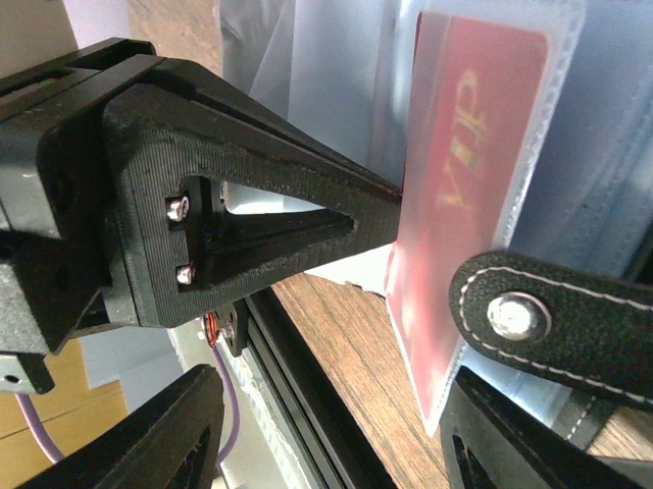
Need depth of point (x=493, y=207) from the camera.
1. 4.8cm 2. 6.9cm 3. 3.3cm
2.
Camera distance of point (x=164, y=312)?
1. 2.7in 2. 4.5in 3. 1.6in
2.
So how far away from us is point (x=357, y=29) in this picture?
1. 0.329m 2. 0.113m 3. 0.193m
2.
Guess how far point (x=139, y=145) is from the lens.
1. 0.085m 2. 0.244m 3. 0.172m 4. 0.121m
1.
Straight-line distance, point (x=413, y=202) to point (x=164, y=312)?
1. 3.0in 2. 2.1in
1.
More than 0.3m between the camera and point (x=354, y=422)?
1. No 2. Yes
1.
